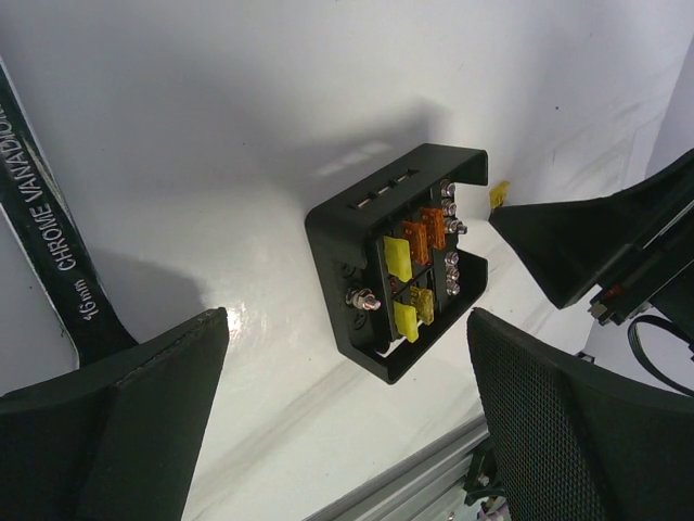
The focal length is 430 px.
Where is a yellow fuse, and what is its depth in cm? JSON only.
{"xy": [406, 314], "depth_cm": 19.0}
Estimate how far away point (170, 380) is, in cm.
10.4
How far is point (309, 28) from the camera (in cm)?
14.9
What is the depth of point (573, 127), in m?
0.340
